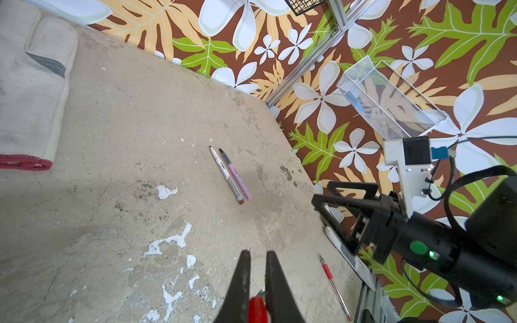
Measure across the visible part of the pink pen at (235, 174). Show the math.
Actual size ≈ 12.3 cm
Opposite edges: (219, 148), (251, 199)
Size in pixels = sqrt((251 - 219)^2 + (199 - 148)^2) = 60 px
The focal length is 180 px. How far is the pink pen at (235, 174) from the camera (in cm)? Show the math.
Depth = focal length * actual size / size in pixels = 180 * 12.3 / 60 = 36.9 cm
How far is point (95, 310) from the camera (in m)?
0.16
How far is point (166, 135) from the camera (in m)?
0.32
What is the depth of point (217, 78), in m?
0.62
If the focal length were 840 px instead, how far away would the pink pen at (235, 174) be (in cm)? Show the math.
Depth = focal length * actual size / size in pixels = 840 * 12.3 / 60 = 172.2 cm
